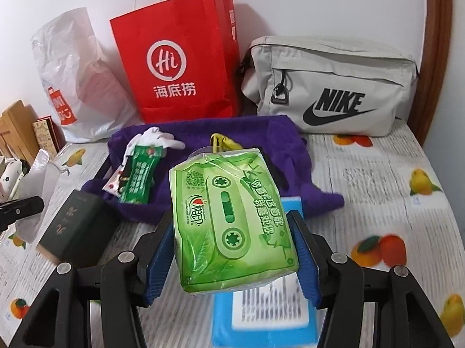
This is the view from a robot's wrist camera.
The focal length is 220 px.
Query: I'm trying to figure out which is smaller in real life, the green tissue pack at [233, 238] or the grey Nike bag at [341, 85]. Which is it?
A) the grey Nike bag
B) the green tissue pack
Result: B)
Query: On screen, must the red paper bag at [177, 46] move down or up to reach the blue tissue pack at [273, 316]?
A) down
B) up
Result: A)
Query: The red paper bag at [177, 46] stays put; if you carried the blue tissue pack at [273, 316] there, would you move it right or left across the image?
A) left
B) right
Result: A)
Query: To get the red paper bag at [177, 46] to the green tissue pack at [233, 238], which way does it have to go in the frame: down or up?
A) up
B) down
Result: B)
